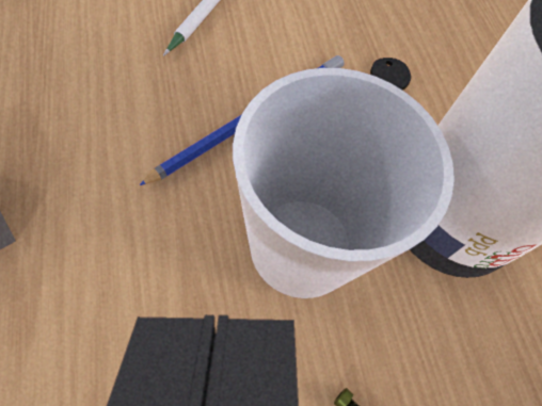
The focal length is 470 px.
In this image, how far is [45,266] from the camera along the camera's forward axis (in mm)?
196

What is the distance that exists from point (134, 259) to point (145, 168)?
0.146 feet

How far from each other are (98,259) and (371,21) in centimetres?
20.4

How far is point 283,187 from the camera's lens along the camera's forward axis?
0.663 feet

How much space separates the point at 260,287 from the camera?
20.2 cm

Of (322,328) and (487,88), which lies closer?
(487,88)

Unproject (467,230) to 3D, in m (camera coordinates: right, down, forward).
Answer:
(0.074, 0.010, 0.178)

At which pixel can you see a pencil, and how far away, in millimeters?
(210, 141), 223 millimeters

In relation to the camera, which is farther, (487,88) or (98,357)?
(98,357)

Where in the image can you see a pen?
[210,0]

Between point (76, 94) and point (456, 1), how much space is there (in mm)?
235

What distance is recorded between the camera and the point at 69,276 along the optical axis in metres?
0.196

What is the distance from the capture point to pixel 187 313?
0.194m

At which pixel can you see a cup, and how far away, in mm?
(336, 178), 197 mm

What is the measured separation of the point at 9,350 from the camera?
7.15 inches

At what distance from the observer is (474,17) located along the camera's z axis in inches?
11.36

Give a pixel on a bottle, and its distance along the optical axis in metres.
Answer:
[532, 123], 0.129 metres

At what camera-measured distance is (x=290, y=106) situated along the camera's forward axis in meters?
0.160

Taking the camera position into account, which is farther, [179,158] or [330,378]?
[179,158]

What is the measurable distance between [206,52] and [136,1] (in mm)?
55

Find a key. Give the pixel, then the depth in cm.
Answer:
(392,71), 25.8 cm

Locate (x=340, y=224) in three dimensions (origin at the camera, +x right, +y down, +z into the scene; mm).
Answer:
(32, 10, 214)
